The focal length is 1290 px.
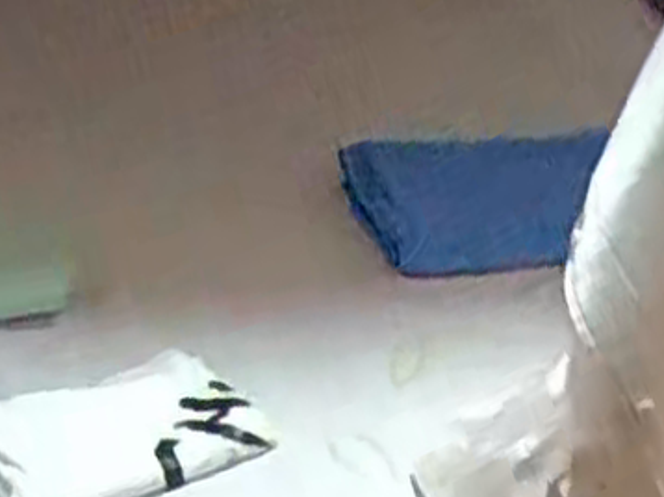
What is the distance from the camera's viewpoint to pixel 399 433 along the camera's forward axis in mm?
900

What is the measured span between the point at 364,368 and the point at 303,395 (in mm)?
50

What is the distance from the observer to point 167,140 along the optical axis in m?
0.901

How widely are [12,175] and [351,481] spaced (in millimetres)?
304

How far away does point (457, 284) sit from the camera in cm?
99.9

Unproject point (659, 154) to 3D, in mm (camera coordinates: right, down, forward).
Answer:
(165, -47, 643)

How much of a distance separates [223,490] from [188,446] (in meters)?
0.037

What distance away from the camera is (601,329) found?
2.157 ft

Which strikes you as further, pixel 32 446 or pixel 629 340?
pixel 32 446

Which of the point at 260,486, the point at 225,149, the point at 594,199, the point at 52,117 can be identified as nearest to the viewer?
the point at 594,199

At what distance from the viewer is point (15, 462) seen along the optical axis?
831 mm

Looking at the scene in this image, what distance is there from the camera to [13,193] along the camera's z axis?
2.897 feet

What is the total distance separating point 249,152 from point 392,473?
26.9 cm

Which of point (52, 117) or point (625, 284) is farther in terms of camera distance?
point (52, 117)

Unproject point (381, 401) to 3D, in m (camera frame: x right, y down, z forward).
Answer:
(0.034, 0.106, 0.903)

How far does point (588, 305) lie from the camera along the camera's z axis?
0.661 m

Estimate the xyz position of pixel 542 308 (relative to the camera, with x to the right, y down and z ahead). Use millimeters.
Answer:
(158, 45, 966)

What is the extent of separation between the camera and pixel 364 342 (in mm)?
927

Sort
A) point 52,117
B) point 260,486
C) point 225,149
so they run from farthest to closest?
1. point 225,149
2. point 260,486
3. point 52,117

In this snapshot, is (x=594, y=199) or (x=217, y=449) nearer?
(x=594, y=199)

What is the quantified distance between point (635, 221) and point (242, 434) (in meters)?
0.341

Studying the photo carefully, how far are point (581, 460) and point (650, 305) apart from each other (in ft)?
0.319

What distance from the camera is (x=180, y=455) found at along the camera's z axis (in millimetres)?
860
